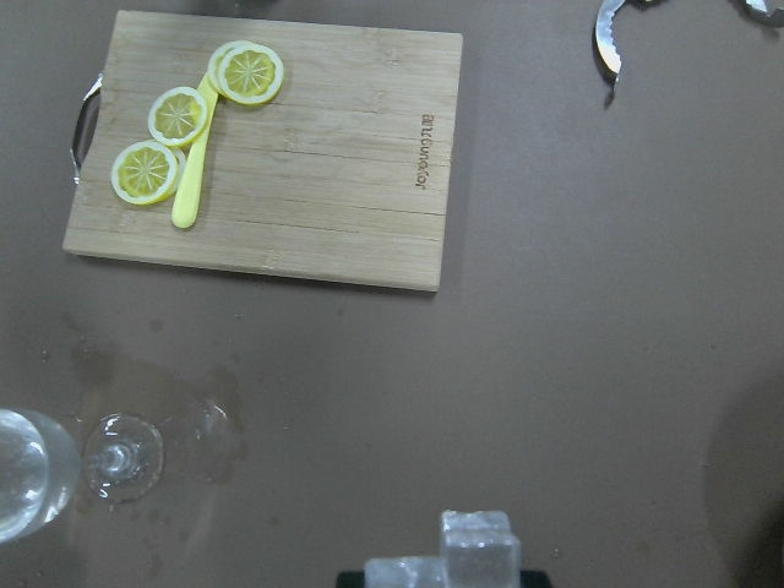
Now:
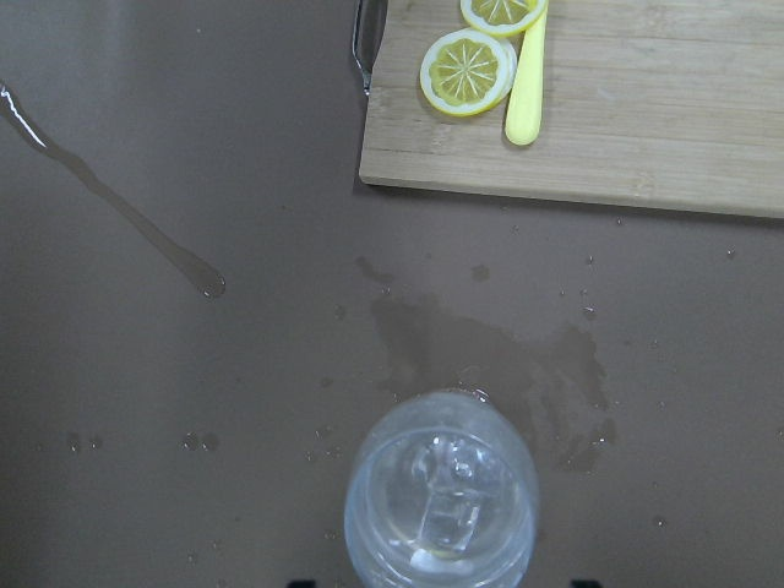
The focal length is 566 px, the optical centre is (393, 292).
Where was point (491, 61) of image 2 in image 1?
[165, 165]
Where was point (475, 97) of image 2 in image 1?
[151, 191]
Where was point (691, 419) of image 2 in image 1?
[303, 439]
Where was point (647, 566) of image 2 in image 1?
[263, 556]
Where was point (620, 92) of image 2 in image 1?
[260, 190]
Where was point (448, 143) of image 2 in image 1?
[132, 225]
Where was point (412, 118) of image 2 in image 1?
[106, 205]
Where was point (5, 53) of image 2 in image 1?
out of view
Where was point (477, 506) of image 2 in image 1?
out of view
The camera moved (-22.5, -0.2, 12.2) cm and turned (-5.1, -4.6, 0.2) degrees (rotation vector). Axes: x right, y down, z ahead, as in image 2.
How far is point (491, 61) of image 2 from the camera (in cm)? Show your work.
In image 1: (165, 165)
Lens distortion: small
Corrected for the turn = (165, 165) rotated by (5.1, 4.6, -0.2) degrees = (211, 116)
Shift in x = 211 - 491 = -280 px
Pixels from centre = 211 - 393 = -182 px
Depth = (focal length * move right - pixels from centre * move ahead) / shift = (566 * (-22.5) - (-182) * 12.2) / (-280) = (-12735 - (-2220.4)) / (-280) = -10514.6 / (-280) = 37.6 cm
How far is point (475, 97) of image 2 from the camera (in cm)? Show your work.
In image 1: (151, 191)
Lens distortion: small
Corrected for the turn = (151, 191) rotated by (5.1, 4.6, -0.2) degrees = (199, 143)
Shift in x = 199 - 475 = -276 px
Pixels from centre = 199 - 393 = -194 px
Depth = (focal length * move right - pixels from centre * move ahead) / shift = (566 * (-22.5) - (-194) * 12.2) / (-276) = (-12735 - (-2366.8)) / (-276) = -10368.2 / (-276) = 37.6 cm
